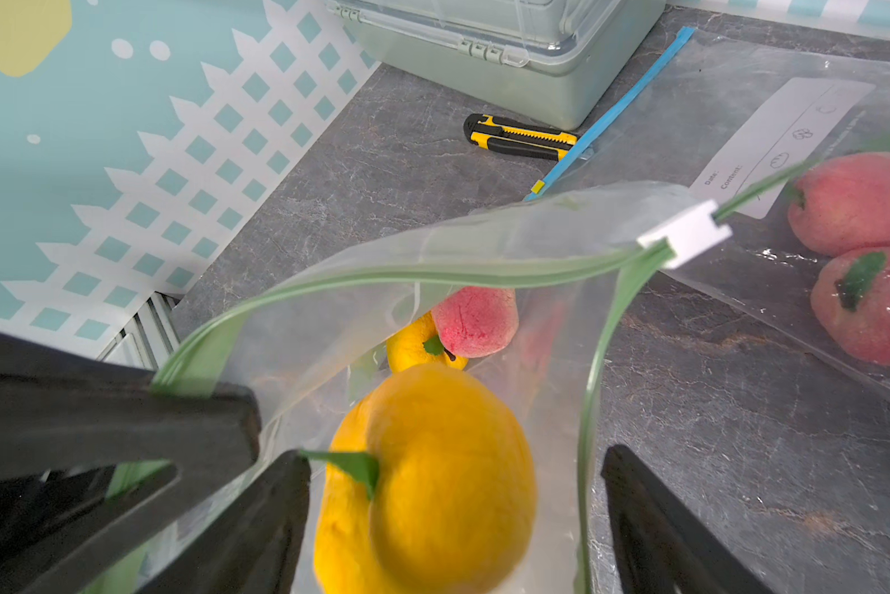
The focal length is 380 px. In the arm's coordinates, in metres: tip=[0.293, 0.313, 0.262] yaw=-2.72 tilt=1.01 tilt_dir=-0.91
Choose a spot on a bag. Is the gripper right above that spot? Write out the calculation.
Bag: pixel (836, 116)
Spot straight below the gripper: (565, 489)
Offset right in the picture ≈ 0.227 m
Offset up in the picture ≈ 0.220 m
Picture right, in the arm's axes = (cos(yaw), sin(yaw)) = (cos(-2.72), sin(-2.72)) = (-0.912, -0.409)
Picture up, in the arm's axes = (-sin(yaw), cos(yaw)) = (0.409, -0.912)
Move = offset right · picture right + offset up · picture up = 0.227 · (-0.912, -0.409) + 0.220 · (0.409, -0.912) = (-0.117, -0.293) m
New position = tip + move = (0.293, 0.313) + (-0.117, -0.293) = (0.176, 0.020) m
Length of the move = √((-0.117)² + (-0.293)²) = 0.315 m
Lined up (within 0.02 m)? 0.315 ≥ 0.02, so no
